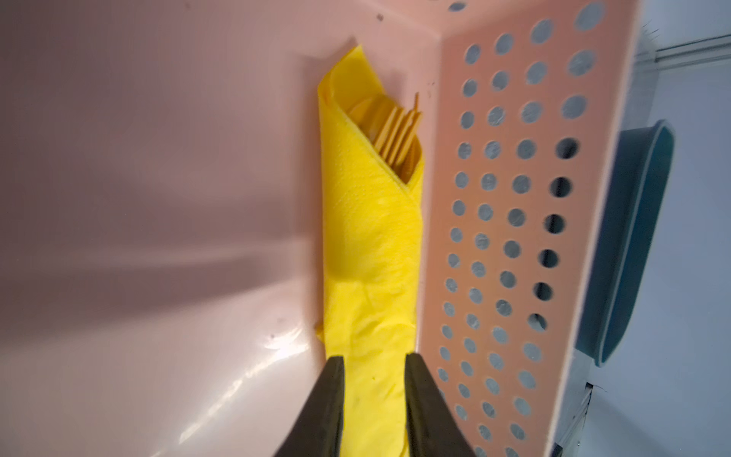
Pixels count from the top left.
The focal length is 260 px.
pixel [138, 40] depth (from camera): 7.3 cm.
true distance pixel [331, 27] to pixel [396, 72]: 3.6 cm.
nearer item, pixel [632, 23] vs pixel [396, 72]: Pixel [632, 23].
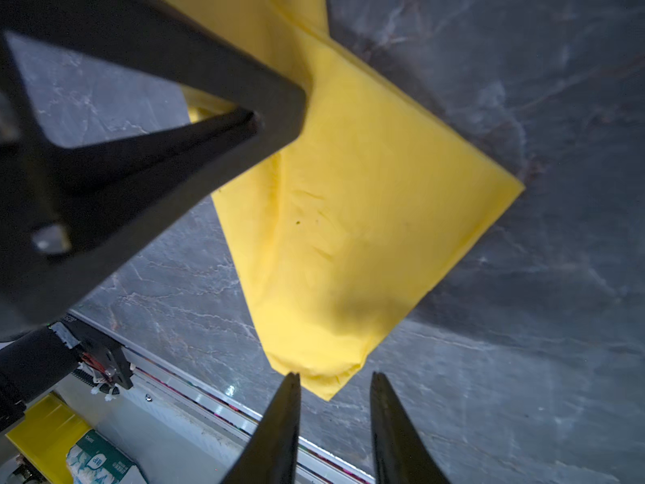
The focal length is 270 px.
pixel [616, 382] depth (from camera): 8.5 cm.
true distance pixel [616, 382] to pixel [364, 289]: 8.5 cm.
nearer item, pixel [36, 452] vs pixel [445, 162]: Pixel [445, 162].
